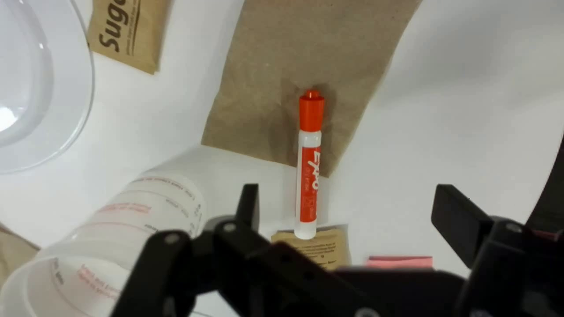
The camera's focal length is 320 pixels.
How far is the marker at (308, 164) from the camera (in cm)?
23.3
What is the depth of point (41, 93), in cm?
22.4
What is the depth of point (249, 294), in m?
0.10
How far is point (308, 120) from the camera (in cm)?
22.4
